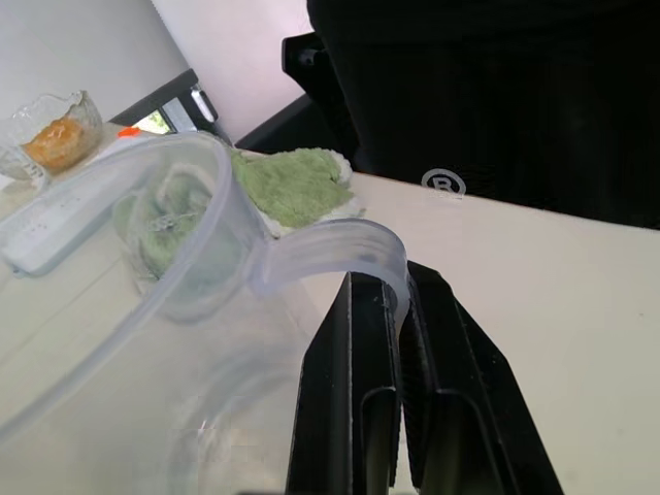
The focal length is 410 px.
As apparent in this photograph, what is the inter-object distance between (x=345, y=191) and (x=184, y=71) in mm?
773

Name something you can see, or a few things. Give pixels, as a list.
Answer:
- clear jug (174, 237)

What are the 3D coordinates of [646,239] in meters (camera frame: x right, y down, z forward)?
(0.154, -0.004, 0.194)

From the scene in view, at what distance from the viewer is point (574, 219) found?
216 millimetres

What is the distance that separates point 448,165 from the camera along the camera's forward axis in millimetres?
396

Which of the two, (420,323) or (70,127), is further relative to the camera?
(70,127)

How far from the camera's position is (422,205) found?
269 mm

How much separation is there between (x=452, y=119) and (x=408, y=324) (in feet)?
1.074

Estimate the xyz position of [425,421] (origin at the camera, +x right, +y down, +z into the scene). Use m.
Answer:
(0.015, 0.027, 0.062)

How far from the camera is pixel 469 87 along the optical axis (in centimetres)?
32.8

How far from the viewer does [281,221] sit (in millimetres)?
265

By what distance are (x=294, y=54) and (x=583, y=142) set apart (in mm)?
691

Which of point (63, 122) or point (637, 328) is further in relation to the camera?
point (63, 122)

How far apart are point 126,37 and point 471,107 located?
0.784 meters

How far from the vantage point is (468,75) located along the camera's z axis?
321 millimetres

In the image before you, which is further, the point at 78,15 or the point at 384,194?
the point at 78,15

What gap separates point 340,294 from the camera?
7.5 cm

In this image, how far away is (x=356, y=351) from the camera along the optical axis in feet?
0.210
